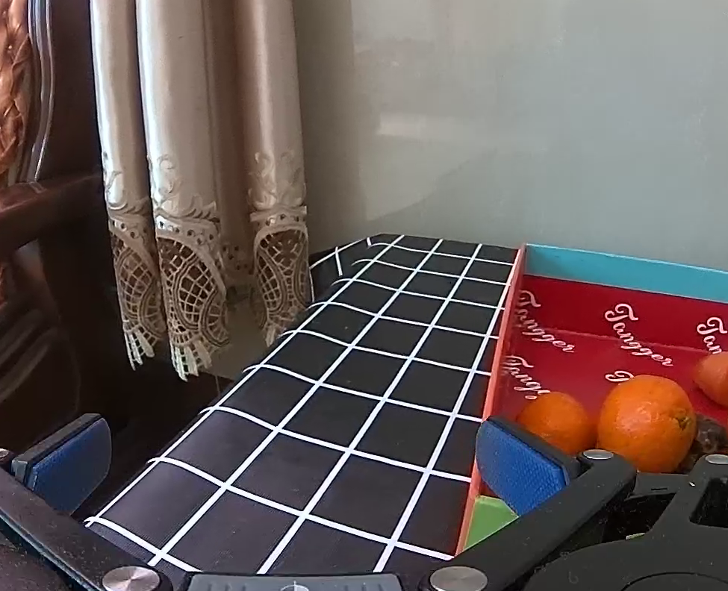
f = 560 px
Prompt: The red cardboard tray at (632,327) is how far from the beige curtain at (192,69)? Use a full sentence.
Response: The straight-line distance between the beige curtain at (192,69) and the red cardboard tray at (632,327) is 43.0 centimetres.

Prompt: Tell me the distance from the camera to the red cardboard tray at (632,327). Use a full sentence.
Response: From where the picture was taken, the red cardboard tray at (632,327) is about 34.8 centimetres away.

Prompt: Let me know the depth of the beige curtain at (192,69). Use a full sentence.
Response: In camera coordinates, the beige curtain at (192,69) has a depth of 47.2 centimetres.

Prompt: Work out how far pixel (198,297) is from the camera's viewpoint. Use a full sentence.
Response: From where the picture was taken, pixel (198,297) is about 53.6 centimetres away.

Prompt: How far is pixel (174,298) from me, looking through this camera? Use a full sentence.
Response: From the viewpoint of this photo, pixel (174,298) is 53.3 centimetres away.

Prompt: Pixel (126,377) further away than pixel (30,123)? Reply YES or NO.
Response: YES

Prompt: Pixel (198,297) from pixel (283,143), distance? Tell me briefly.
Response: Straight-line distance, pixel (198,297) to pixel (283,143): 17.7 centimetres.

Prompt: So how far away from us is pixel (545,351) in this picture? Tell me briefly.
Response: The distance between the lens and pixel (545,351) is 34.2 centimetres.

